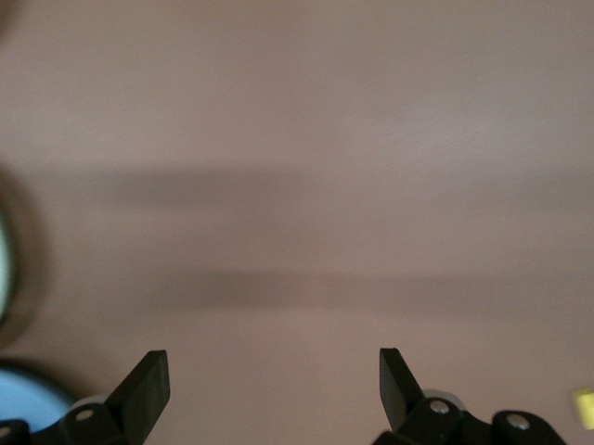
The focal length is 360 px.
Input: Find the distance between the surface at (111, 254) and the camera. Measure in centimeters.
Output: About 29.1cm.
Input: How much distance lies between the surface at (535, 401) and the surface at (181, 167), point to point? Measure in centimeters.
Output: About 34.9cm.
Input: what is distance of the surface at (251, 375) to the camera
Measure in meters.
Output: About 0.306m.
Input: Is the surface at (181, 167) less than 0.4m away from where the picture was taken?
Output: Yes.
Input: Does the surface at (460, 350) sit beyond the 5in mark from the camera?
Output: Yes.
